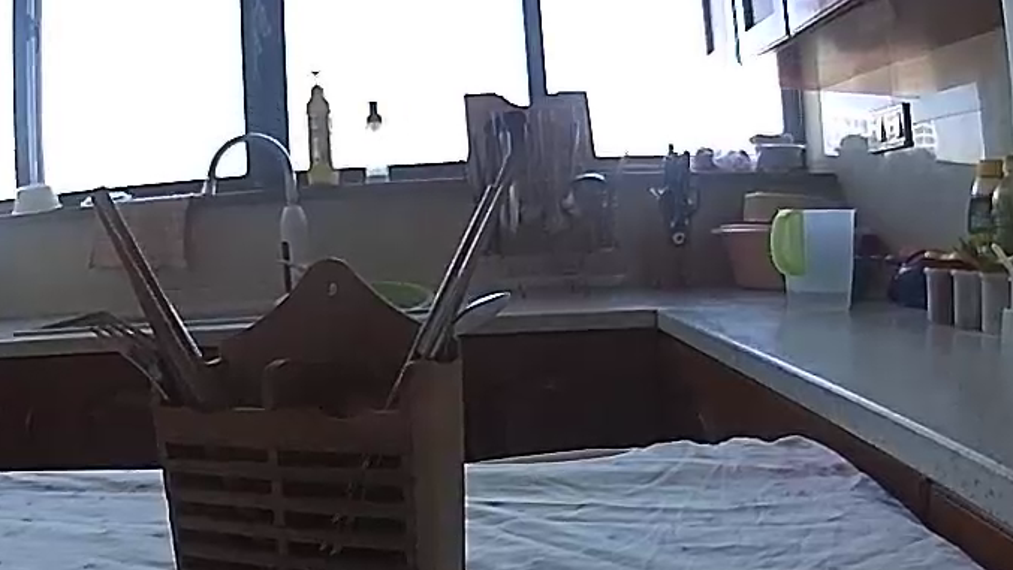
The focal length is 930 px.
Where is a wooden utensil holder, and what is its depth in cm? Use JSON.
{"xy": [317, 519], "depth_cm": 44.1}
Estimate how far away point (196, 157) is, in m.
2.24
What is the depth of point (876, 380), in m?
0.73
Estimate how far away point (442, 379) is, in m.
0.44
